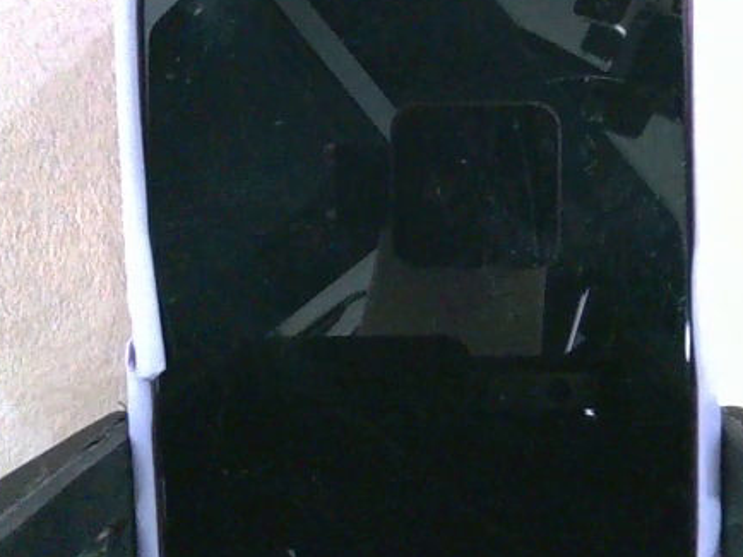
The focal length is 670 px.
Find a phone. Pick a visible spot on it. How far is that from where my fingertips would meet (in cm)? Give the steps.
Where the fingertips would meet: pixel (424, 446), depth: about 9.5 cm
Phone: pixel (418, 396), depth: about 8.4 cm
Ahead = object depth - fingertip depth = 8.4 - 9.5 = -1.1 cm
Right of the fingertips: about -0.1 cm
Down from the fingertips: about -1.0 cm
Straight-line distance = sqrt(ahead^2 + right^2 + down^2) = sqrt((-1.1)^2 + (-0.1)^2 + (-1.0)^2) = 1.5 cm
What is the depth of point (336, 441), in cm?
8.5
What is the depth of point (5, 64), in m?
0.096
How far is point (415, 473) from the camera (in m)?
0.084
